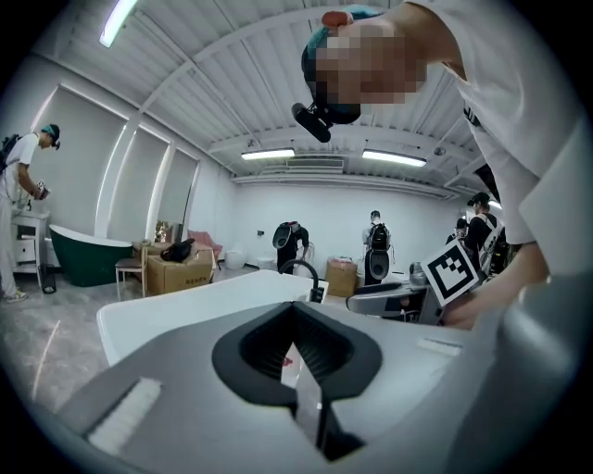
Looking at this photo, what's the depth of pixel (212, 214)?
About 3.48 m.
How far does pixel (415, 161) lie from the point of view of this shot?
About 1.84 m.
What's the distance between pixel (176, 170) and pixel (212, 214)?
About 1.46 m.
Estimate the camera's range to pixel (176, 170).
About 2.33 m.
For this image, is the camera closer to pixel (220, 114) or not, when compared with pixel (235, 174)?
Yes.
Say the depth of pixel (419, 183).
About 2.71 m.
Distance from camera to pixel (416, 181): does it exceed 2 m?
Yes.
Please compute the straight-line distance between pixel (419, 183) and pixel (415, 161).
About 1.33 m.
